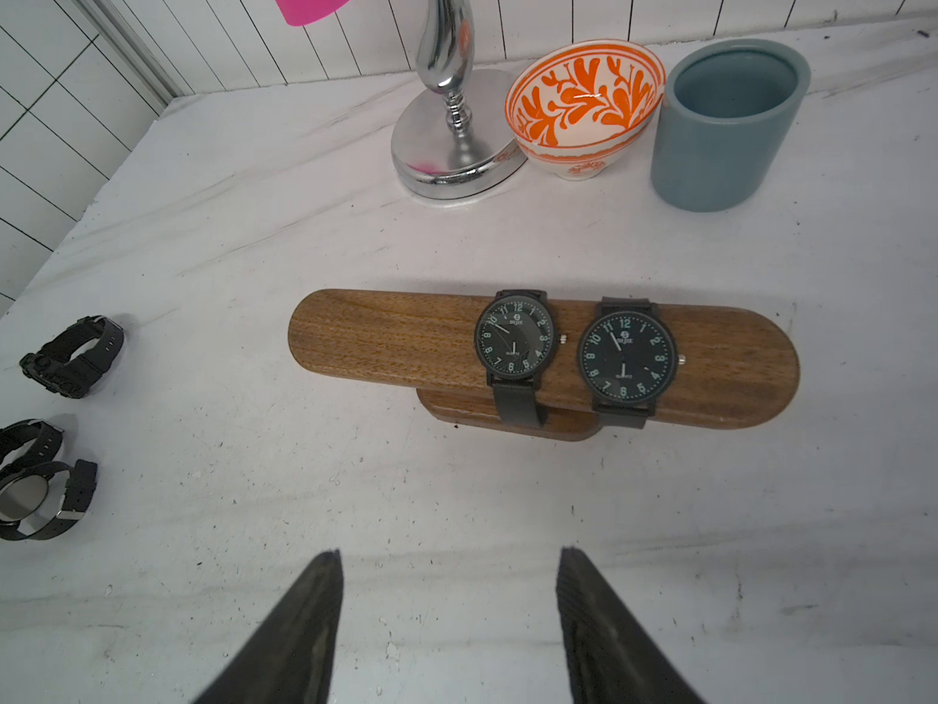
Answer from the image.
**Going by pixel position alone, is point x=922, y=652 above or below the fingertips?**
below

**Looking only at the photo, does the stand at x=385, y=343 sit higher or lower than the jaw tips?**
higher

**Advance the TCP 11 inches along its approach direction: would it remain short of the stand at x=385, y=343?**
no

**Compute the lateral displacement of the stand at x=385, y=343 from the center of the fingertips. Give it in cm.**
left: 3.6 centimeters

